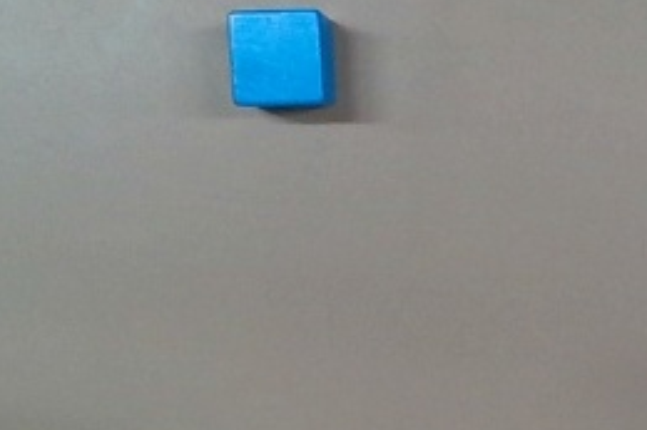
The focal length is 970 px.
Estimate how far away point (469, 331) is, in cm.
57.6
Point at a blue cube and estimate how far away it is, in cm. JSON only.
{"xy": [279, 63], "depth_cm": 51.0}
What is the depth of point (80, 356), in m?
0.580
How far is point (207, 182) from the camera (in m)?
0.565
